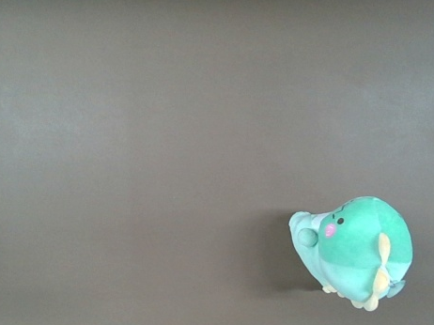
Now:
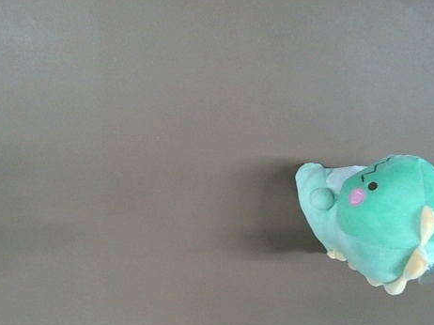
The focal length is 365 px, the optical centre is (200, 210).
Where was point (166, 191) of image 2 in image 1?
[182, 240]
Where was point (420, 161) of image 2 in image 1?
[374, 199]
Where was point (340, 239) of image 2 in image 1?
[324, 268]
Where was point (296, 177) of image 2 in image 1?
[289, 223]
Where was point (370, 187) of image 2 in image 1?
[339, 222]
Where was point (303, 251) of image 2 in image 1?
[303, 289]
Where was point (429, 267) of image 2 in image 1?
[391, 281]
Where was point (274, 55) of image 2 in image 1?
[263, 130]
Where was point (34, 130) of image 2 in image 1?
[78, 195]
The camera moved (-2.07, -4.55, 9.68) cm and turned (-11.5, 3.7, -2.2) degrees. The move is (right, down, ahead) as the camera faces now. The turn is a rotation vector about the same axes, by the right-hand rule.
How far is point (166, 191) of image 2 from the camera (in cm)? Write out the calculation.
Same point in image 1: (182, 240)
Lens distortion: small
With the camera's turn undone = (182, 240) rotated by (11.5, -3.7, 2.2) degrees = (158, 165)
Shift in y = 165 − 191 = -26 px
Pixels from centre = 165 − 210 = -45 px
Depth = (focal length × move down − pixels from centre × move ahead) / shift = (365 × (-4.55) − (-45) × 9.68) / (-26) = (-1660.75 − (-435.6)) / (-26) = -1225.15 / (-26) = 47.1 cm
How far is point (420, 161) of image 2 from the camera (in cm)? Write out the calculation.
Same point in image 1: (374, 199)
Lens distortion: small
With the camera's turn undone = (374, 199) rotated by (11.5, -3.7, 2.2) degrees = (351, 132)
Shift in x = 351 − 420 = -69 px
Pixels from centre = 351 − 200 = 151 px
Depth = (focal length × move right − pixels from centre × move ahead) / shift = (365 × (-2.07) − 151 × 9.68) / (-69) = (-755.55 − 1461.68) / (-69) = -2217.23 / (-69) = 32.1 cm
